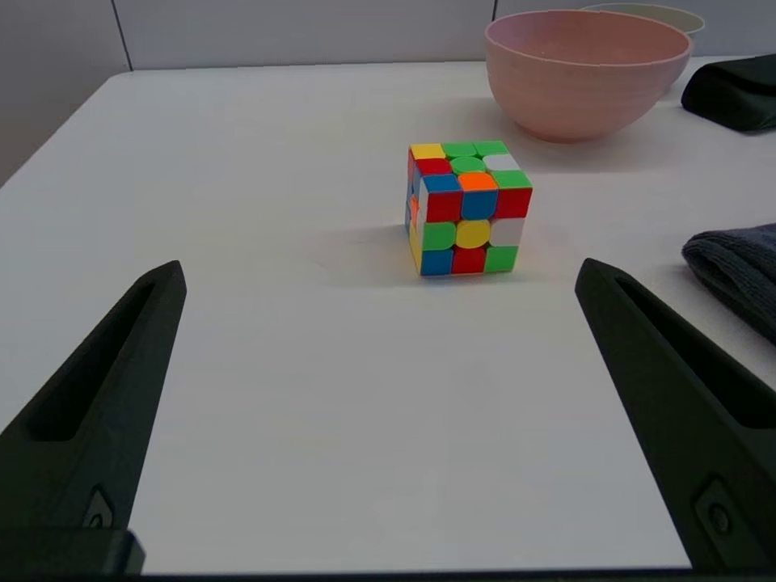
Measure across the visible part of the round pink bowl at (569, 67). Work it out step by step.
Real span ≈ 13.0 cm
Edge pixels: (488, 75), (678, 75)
Span in pixels = 678 − 488 = 190 px
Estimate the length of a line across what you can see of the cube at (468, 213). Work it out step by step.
Real span ≈ 7.5 cm
Edge pixels: (466, 142), (471, 273)
Span in pixels = √((471 − 466)² + (273 − 142)²) = 131 px
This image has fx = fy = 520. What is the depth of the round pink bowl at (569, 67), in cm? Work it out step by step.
Distance = focal length × real span ÷ span in pixels = 520 × 13.0 ÷ 190 = 35.6 cm
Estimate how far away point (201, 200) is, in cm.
37.1
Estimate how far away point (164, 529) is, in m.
0.19
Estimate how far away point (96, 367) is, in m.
0.09
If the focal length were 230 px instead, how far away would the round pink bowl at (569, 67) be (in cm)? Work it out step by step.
Distance = focal length × real span ÷ span in pixels = 230 × 13.0 ÷ 190 = 15.7 cm
